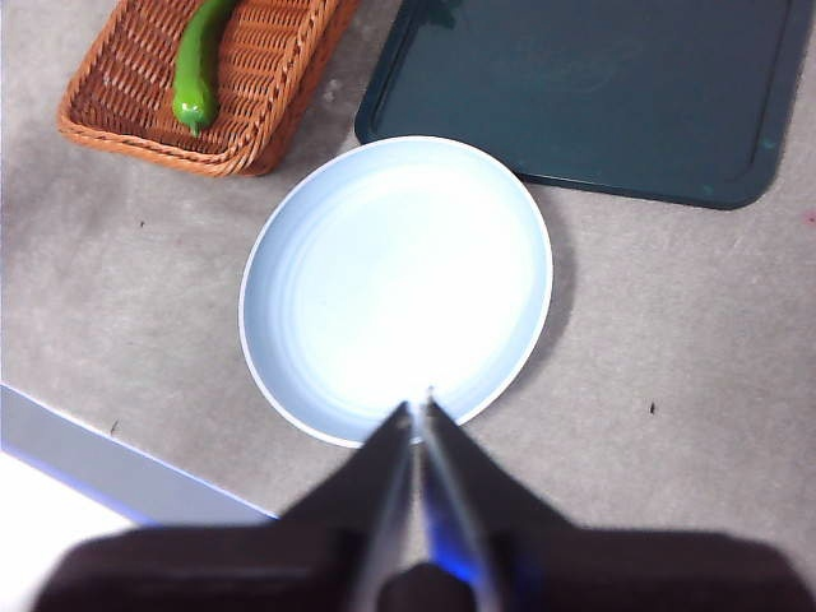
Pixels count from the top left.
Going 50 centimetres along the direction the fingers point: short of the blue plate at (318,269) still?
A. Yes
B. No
B.
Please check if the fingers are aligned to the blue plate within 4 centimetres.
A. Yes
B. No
B.
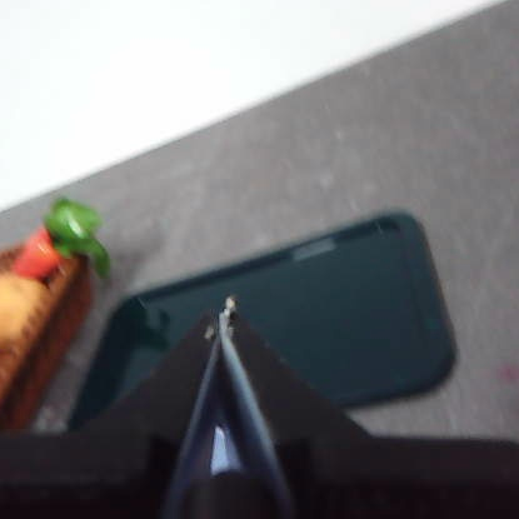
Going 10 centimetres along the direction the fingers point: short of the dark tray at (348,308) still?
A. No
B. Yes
B.
